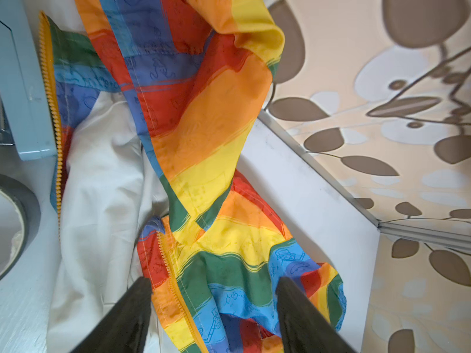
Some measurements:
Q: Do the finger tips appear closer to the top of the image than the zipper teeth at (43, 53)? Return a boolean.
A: False
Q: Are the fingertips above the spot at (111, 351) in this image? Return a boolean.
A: True
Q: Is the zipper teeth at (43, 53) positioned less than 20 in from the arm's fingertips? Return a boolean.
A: True
